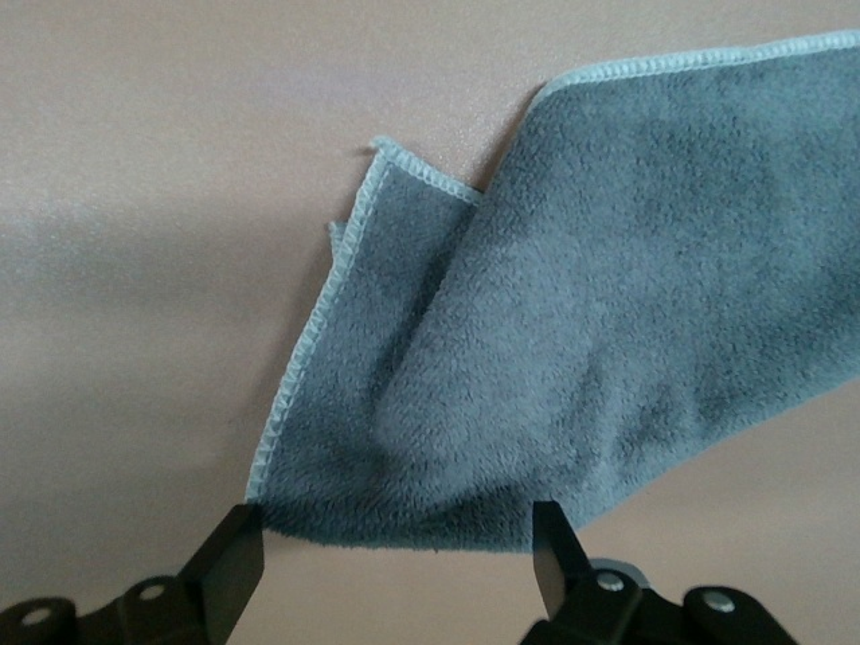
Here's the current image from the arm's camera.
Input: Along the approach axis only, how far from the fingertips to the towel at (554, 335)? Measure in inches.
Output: approx. 0.2 inches
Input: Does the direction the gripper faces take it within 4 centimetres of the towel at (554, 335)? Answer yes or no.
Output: no
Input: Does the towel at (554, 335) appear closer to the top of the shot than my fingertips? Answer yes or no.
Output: yes
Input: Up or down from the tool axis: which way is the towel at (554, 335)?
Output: up
